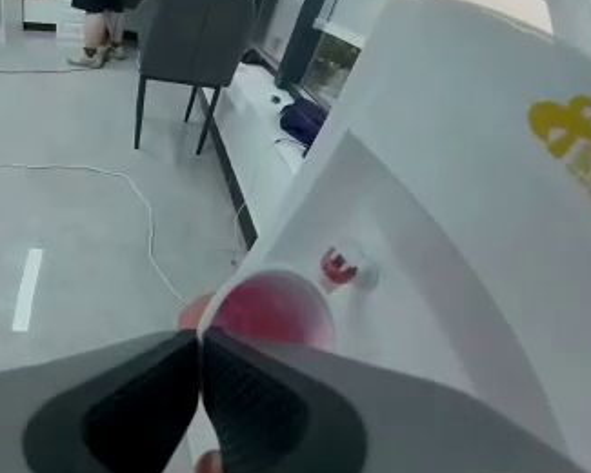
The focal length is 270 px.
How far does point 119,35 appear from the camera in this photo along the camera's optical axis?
152.2 centimetres

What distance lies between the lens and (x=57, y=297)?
594mm

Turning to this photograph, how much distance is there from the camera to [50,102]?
0.999m

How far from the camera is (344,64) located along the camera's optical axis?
1143mm

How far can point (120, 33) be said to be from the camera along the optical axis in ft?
5.025

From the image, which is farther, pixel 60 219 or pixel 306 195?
pixel 60 219

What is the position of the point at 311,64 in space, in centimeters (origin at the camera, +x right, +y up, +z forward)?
(13.2, 87.6, 130.6)

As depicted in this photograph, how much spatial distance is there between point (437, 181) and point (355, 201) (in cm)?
7.3

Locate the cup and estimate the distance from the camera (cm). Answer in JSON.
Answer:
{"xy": [273, 315], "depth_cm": 14.6}

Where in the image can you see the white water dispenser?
[495,217]

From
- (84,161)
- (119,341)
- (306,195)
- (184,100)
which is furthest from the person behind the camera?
(184,100)

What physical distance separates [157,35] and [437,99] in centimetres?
97.1

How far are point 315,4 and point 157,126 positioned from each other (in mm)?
1049

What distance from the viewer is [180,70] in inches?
33.86

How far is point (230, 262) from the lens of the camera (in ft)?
3.276

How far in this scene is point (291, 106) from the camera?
3.314ft

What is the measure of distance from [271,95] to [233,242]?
738 millimetres

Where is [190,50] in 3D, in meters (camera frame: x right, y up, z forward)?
(-0.340, 0.670, 0.796)

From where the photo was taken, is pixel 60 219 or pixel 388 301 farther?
pixel 60 219
